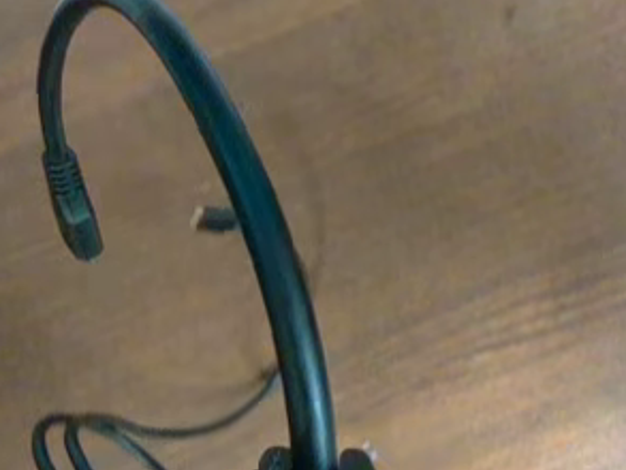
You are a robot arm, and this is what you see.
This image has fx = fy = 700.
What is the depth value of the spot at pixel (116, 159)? 51.0 centimetres
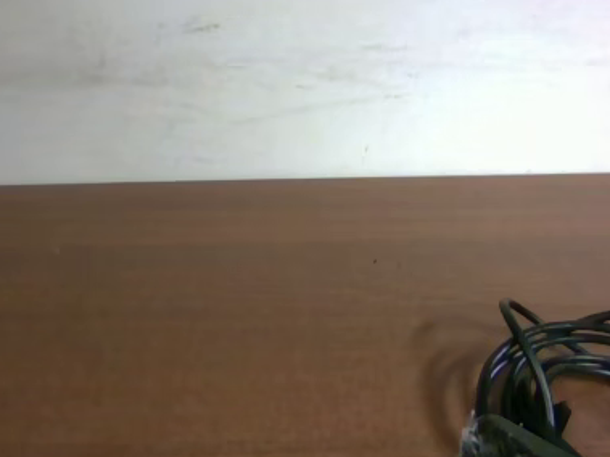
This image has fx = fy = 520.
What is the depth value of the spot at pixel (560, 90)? 61.6 centimetres
